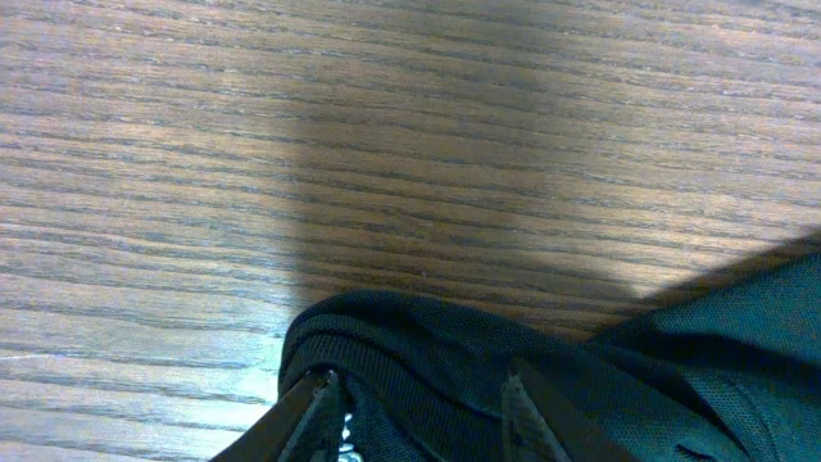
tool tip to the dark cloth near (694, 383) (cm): 9.4
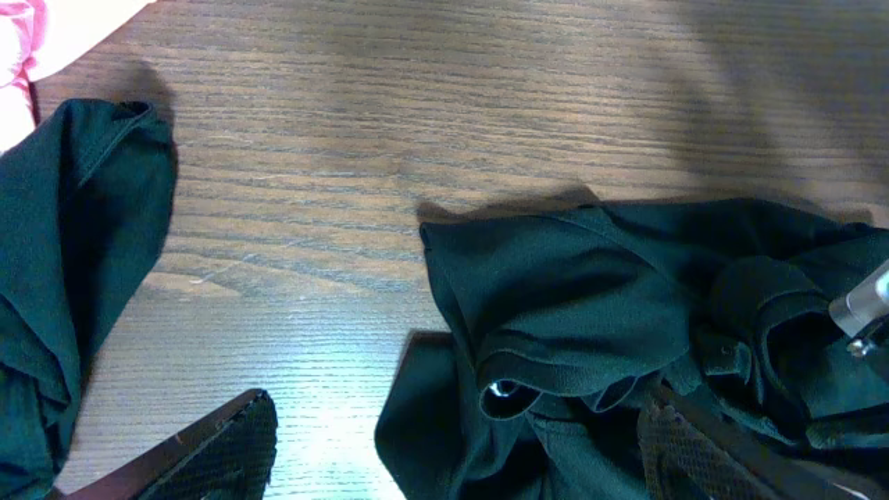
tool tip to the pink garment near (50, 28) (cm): 29.0
